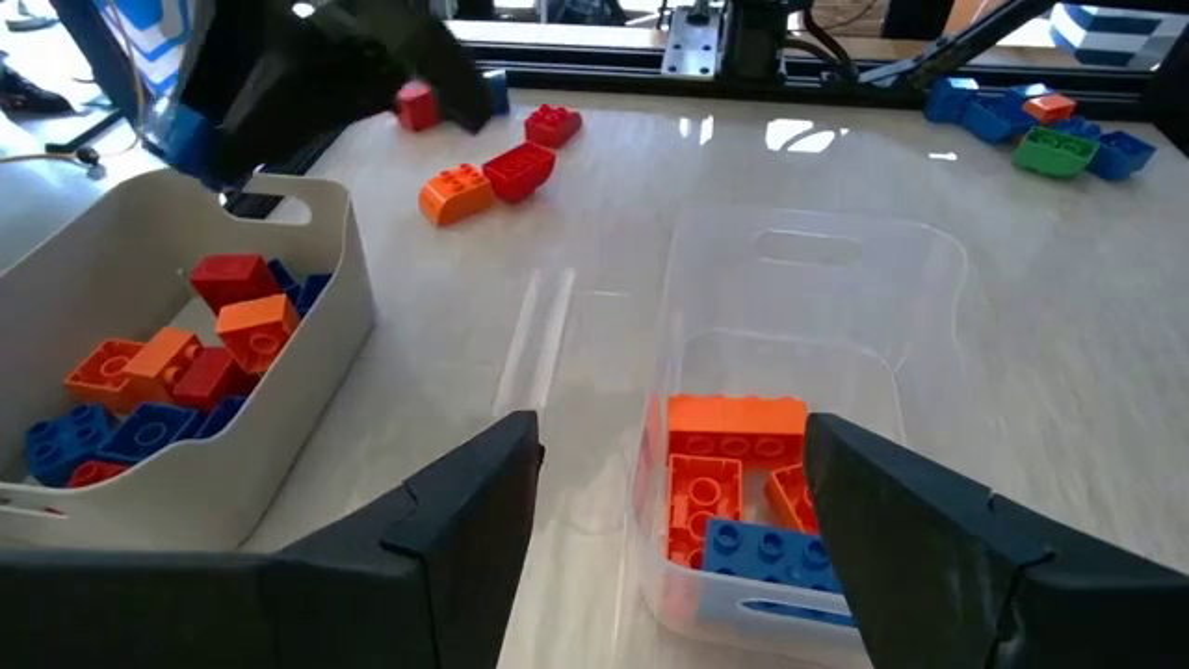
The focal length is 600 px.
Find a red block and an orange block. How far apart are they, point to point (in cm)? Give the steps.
Red block: at (517, 170), depth ~ 44.7 cm
Orange block: at (456, 196), depth ~ 43.1 cm
Difference across the image ~ 4.8 cm
Depth difference = 44.7 - 43.1 = 1.6 cm
Total distance = sqrt(difference across the image**2 + depth difference**2) = sqrt(4.8**2 + 1.6**2) = 5.1 cm
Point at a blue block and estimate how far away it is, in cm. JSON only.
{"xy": [64, 439], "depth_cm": 28.2}
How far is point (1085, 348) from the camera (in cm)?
34.7
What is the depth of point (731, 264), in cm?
33.0
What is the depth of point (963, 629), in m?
0.064
